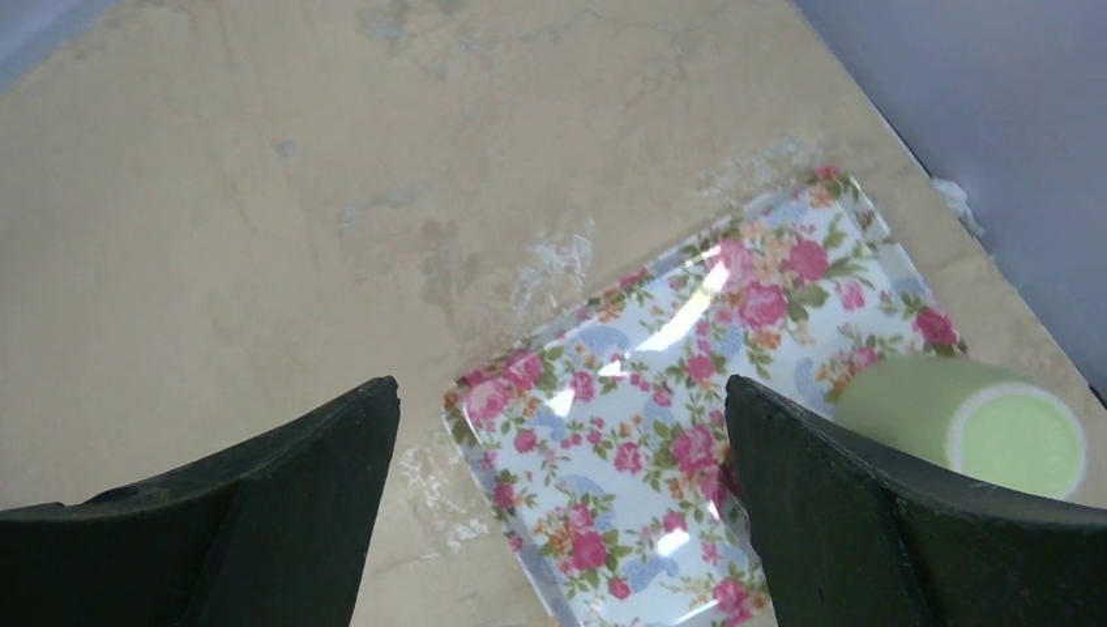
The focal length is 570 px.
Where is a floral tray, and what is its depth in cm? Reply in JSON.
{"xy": [786, 299], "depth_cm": 35.2}
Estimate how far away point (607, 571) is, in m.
0.357
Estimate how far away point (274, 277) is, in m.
0.398
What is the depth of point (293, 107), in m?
0.403
